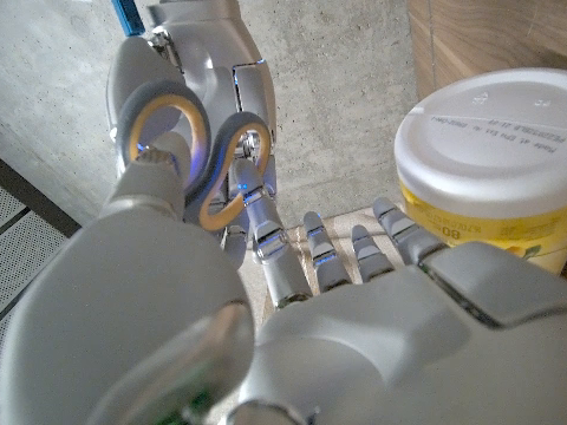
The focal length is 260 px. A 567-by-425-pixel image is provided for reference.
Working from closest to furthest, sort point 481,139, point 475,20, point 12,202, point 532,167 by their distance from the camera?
1. point 532,167
2. point 481,139
3. point 475,20
4. point 12,202

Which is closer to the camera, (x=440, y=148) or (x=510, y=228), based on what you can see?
(x=510, y=228)

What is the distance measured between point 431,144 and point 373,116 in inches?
27.07

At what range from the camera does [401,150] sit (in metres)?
0.16

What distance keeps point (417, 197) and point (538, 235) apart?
0.06 m

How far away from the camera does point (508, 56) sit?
8.42 inches

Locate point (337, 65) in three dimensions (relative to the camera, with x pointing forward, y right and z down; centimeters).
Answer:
(71.2, 14.7, -36.5)

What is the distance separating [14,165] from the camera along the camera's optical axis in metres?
1.18

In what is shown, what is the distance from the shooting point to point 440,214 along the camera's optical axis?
0.479 feet

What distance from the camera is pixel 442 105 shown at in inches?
6.67

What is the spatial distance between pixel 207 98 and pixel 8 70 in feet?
3.59

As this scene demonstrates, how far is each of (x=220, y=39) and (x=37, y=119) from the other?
3.795 feet

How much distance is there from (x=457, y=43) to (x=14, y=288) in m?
1.59

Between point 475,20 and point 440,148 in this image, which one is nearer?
point 440,148

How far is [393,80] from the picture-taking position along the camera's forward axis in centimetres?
70.7

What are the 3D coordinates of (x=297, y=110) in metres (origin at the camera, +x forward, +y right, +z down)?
(0.809, 0.044, -0.286)

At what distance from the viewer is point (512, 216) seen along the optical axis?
12.2cm

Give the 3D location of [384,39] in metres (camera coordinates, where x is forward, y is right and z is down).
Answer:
(0.655, 0.256, -0.400)

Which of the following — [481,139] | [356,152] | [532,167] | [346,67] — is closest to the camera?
[532,167]

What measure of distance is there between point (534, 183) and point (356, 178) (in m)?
0.83

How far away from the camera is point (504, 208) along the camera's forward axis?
0.12 meters

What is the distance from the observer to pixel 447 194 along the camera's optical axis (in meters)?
0.13

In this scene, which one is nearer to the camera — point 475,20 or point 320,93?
point 475,20
